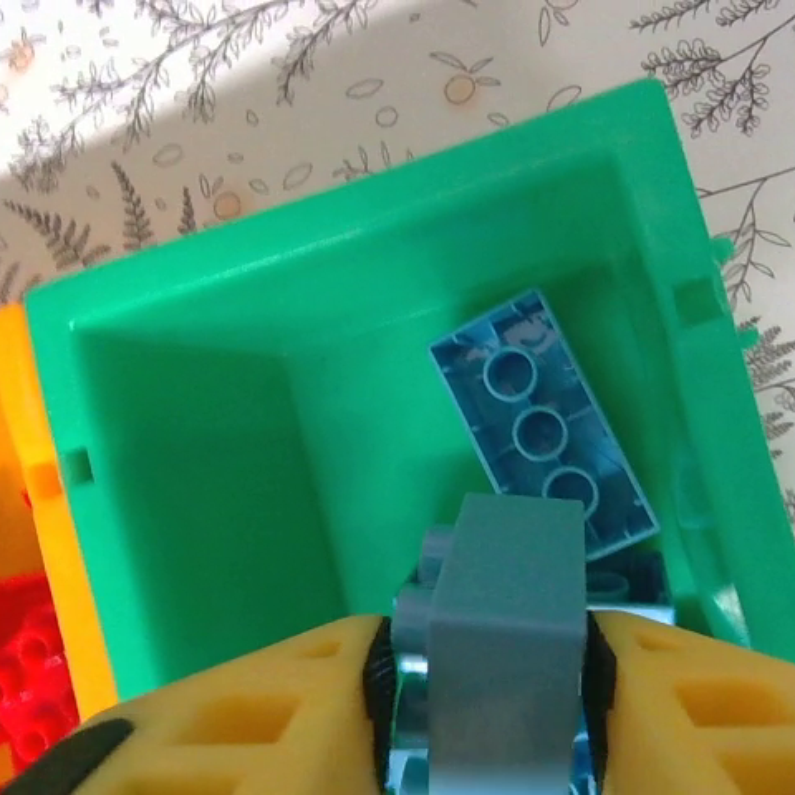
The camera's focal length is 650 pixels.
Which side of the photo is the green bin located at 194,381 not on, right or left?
Right
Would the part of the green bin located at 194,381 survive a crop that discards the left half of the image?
No
